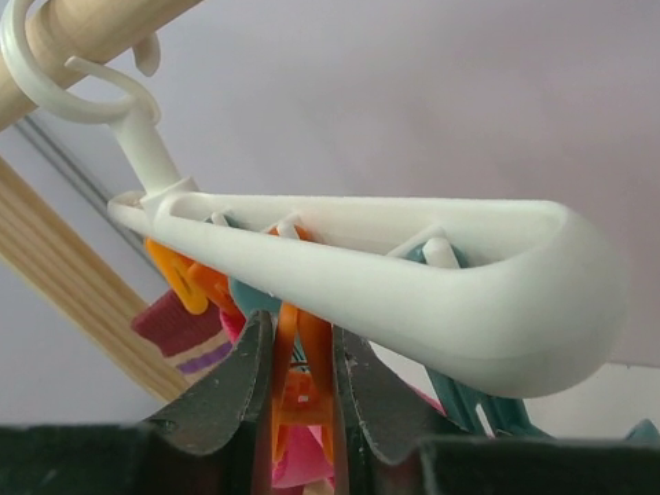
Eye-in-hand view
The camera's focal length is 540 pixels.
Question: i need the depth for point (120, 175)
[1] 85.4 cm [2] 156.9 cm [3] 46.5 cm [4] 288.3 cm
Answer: 1

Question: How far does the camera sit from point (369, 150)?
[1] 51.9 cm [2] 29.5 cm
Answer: 1

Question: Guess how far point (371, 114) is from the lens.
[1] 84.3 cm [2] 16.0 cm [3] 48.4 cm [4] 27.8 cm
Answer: 3

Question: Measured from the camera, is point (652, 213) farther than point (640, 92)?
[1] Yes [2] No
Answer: 1

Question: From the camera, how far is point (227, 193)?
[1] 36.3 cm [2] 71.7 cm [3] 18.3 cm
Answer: 2

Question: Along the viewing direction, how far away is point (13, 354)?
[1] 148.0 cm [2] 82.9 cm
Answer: 2

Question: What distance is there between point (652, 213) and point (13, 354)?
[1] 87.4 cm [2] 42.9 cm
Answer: 1

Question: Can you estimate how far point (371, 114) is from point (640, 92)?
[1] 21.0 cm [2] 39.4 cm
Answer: 1

